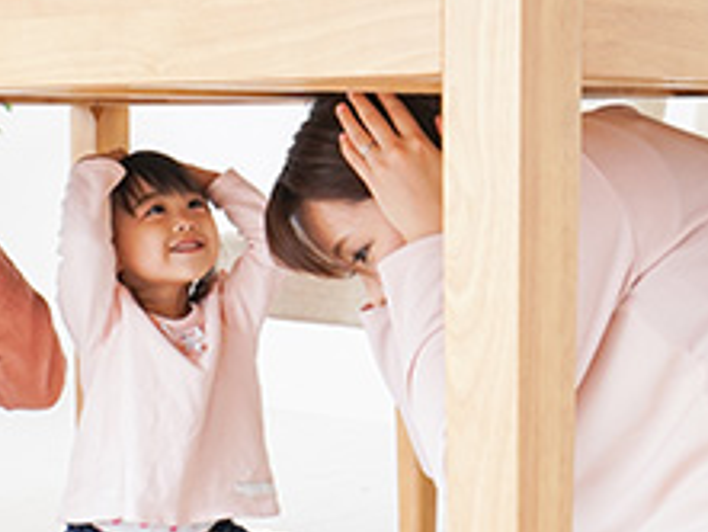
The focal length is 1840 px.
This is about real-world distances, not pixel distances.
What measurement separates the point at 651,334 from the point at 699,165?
141mm

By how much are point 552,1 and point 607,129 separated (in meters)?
0.38

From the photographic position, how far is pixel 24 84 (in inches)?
45.0

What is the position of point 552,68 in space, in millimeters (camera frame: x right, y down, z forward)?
(98, -97, 913)

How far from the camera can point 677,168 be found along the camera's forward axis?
127 centimetres

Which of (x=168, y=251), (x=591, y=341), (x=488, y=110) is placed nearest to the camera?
(x=488, y=110)

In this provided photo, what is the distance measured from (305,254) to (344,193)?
0.10 metres

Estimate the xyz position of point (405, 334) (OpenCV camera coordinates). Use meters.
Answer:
(0.03, 0.05, 1.25)

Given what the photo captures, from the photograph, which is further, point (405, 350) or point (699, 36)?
point (405, 350)

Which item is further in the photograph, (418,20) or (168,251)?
(168,251)

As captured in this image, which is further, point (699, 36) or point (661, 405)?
point (661, 405)

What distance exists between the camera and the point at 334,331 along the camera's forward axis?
10.5 ft

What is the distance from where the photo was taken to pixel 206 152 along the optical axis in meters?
3.31

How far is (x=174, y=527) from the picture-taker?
68.0 inches

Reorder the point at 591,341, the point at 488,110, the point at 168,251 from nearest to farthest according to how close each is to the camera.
the point at 488,110 → the point at 591,341 → the point at 168,251

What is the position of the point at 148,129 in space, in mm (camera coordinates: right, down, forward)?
(-381, -253, 3410)

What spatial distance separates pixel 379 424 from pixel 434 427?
73.0 inches

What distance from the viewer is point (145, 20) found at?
41.8 inches

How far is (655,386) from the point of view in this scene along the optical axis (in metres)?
1.22

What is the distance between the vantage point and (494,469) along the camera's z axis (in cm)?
92

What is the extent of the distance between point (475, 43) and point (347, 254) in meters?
0.48

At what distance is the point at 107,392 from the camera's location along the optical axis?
1.72m

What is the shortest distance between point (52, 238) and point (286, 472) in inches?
47.7
